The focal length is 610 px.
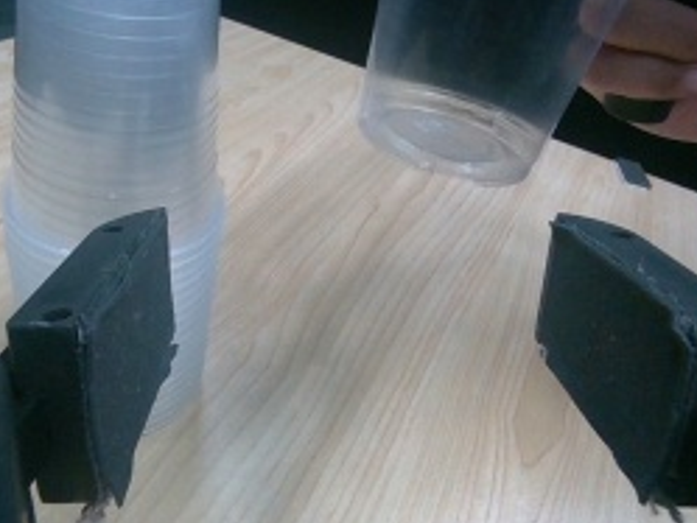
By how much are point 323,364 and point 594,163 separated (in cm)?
36.7

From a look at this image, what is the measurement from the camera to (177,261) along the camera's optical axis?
186mm

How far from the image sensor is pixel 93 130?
15.4 centimetres

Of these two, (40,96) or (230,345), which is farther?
(230,345)

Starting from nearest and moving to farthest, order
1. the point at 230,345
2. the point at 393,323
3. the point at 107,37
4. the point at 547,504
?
1. the point at 107,37
2. the point at 547,504
3. the point at 230,345
4. the point at 393,323

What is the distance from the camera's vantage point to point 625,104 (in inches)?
8.87

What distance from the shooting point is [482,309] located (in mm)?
345

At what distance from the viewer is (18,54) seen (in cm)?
15.2

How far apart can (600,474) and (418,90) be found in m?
0.201

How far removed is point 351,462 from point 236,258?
132 mm

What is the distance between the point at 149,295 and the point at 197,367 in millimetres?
153

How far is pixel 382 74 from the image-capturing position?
6.26 inches

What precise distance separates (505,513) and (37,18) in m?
0.234

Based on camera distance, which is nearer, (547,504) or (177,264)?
(177,264)

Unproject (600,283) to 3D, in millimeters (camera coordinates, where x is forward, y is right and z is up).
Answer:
(89, 35, -3)

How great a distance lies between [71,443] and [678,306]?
0.245ft

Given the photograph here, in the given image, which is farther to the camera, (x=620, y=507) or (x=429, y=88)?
(x=620, y=507)

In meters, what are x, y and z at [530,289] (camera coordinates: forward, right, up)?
(0.371, 0.107, -0.016)

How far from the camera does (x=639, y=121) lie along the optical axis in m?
0.230

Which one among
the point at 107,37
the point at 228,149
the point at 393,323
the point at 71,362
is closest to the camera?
the point at 71,362

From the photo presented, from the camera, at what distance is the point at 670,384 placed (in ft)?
0.250

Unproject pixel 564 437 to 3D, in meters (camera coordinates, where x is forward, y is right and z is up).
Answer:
(0.284, 0.096, -0.079)

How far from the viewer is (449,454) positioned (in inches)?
10.34
